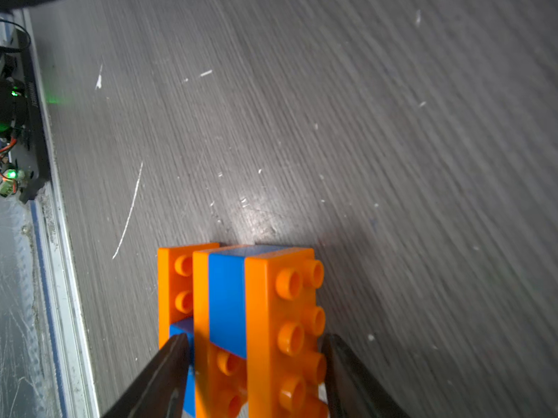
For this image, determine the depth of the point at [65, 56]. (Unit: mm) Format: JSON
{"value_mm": 229}

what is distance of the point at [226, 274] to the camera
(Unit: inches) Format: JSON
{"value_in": 3.2}

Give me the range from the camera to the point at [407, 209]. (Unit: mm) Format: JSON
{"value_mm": 91}

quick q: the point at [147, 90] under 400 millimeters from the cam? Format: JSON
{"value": true}

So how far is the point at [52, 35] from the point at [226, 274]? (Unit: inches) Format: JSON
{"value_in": 13.7}

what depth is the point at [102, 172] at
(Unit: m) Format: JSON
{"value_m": 0.191}

